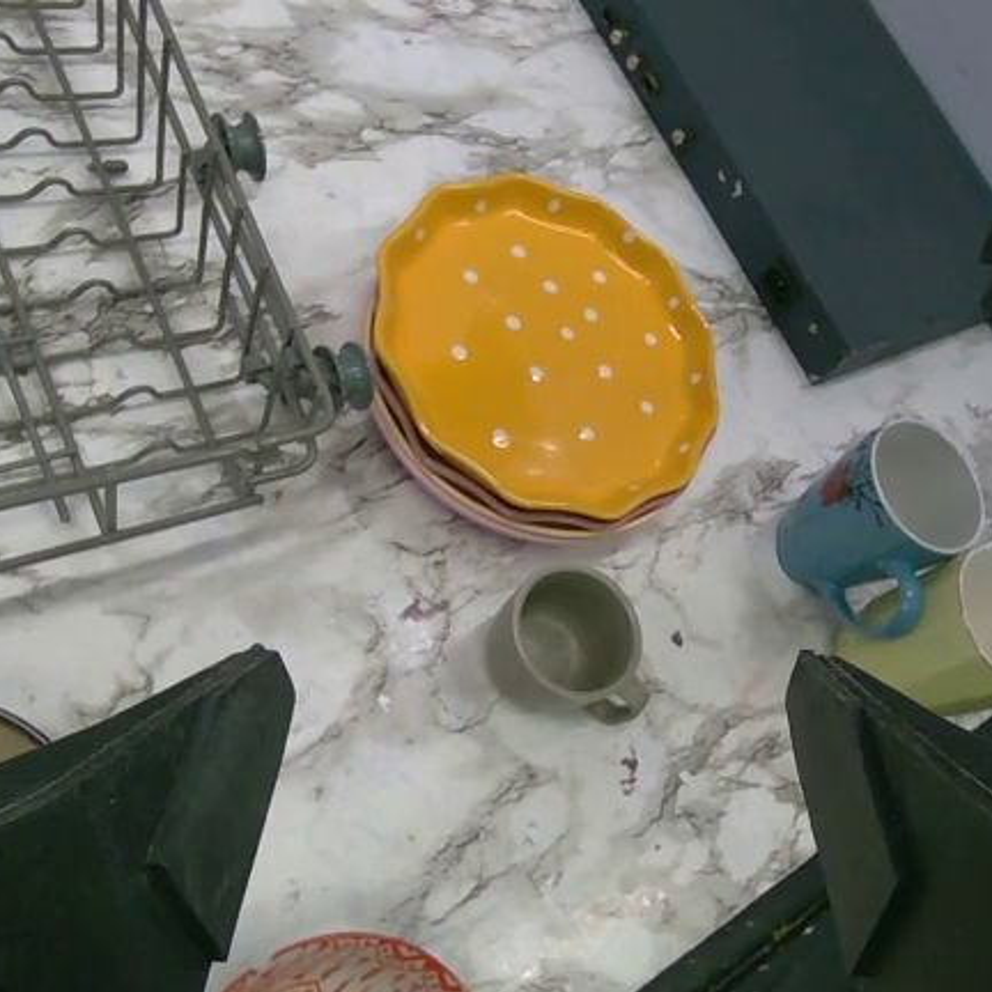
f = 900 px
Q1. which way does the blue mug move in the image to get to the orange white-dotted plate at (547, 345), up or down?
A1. up

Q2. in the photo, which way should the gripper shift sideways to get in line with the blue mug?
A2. right

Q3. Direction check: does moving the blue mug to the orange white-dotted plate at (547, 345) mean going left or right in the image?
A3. left

